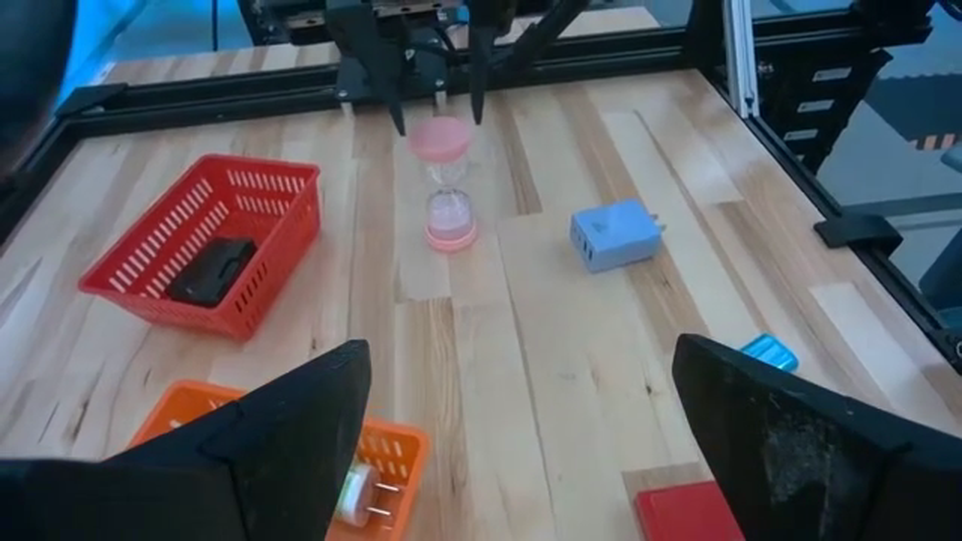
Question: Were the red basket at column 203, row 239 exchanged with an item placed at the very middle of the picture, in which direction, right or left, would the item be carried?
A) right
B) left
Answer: B

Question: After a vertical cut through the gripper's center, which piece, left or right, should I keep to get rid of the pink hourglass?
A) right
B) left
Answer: A

